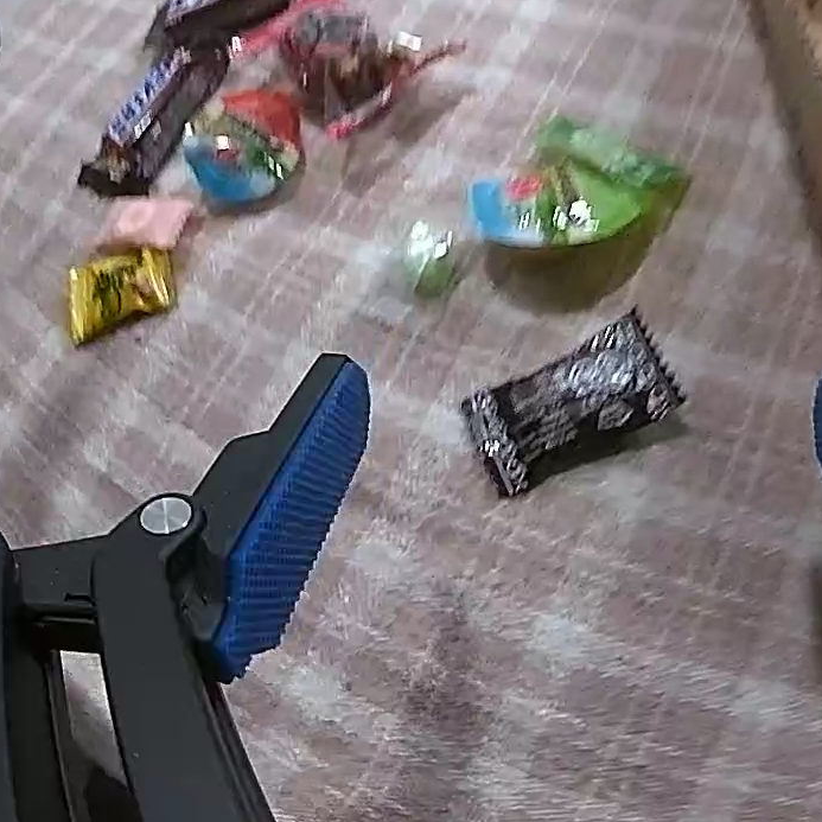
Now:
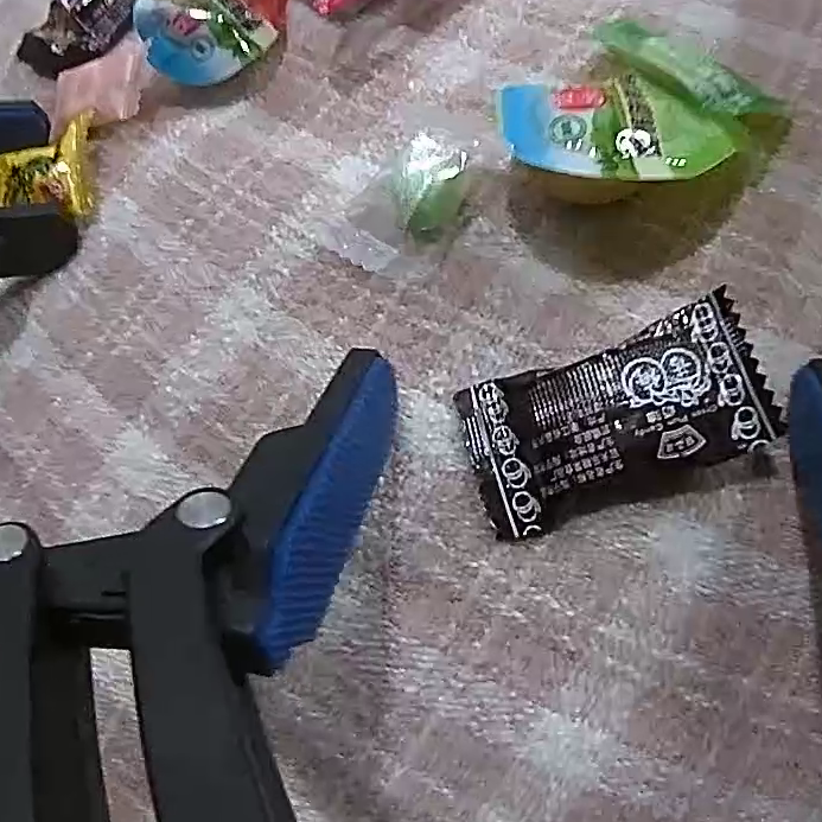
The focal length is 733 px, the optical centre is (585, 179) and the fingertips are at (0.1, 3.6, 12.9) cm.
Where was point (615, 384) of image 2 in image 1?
[566, 381]
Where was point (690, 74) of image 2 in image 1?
[606, 157]
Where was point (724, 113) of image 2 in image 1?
[632, 185]
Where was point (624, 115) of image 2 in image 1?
[558, 196]
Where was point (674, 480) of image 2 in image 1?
[616, 443]
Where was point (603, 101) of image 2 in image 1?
[542, 187]
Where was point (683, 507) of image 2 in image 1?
[626, 461]
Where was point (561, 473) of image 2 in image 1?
[536, 444]
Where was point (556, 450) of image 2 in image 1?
[531, 429]
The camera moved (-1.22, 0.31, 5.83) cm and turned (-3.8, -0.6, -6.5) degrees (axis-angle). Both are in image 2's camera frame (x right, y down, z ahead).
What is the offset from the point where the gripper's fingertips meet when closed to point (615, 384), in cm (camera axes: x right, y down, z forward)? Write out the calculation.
Same point in image 1: (566, 381)
Lens distortion: small
Without the rotation = (566, 381) rotated by (3.8, 0.6, 6.5) degrees = (554, 327)
Disparity in x = 554 - 615 = -61 px
Pixels from centre = 554 - 585 = -31 px
Depth = (focal length · move right - pixels from centre · move ahead) / disparity = (733 · (-1.22) - (-31) · 5.83) / (-61) = (-894.26 - (-180.73)) / (-61) = -713.53 / (-61) = 11.7 cm
Right of the camera = (x - centre x) · depth / focal length = (615 - 585) · 11.7 / 733 = 0.5 cm
Down from the camera = (y - centre y) · depth / focal length = (384 - 179) · 11.7 / 733 = 3.3 cm
From the fingertips = (right, down, depth) - fingertips = (0.5, 3.3, 11.7) - (0.1, 3.6, 12.9) = (0.4, -0.3, -1.2) cm
Between the fingers? yes
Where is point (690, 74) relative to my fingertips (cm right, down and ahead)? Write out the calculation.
Same point in image 1: (606, 157)
Lens distortion: small
Without the rotation = (606, 157) rotated by (3.8, 0.6, 6.5) degrees = (619, 111)
Disparity in x = 619 - 690 = -71 px
Pixels from centre = 619 - 585 = 34 px
Depth = (focal length · move right - pixels from centre · move ahead) / disparity = (733 · (-1.22) - 34 · 5.83) / (-71) = (-894.26 - 198.22) / (-71) = -1092.48 / (-71) = 15.4 cm
Right of the camera = (x - centre x) · depth / focal length = (690 - 585) · 15.4 / 733 = 2.2 cm
Down from the camera = (y - centre y) · depth / focal length = (74 - 179) · 15.4 / 733 = -2.2 cm
From the fingertips = (right, down, depth) - fingertips = (2.2, -2.2, 15.4) - (0.1, 3.6, 12.9) = (2.1, -5.8, 2.5) cm
Between the fingers? no
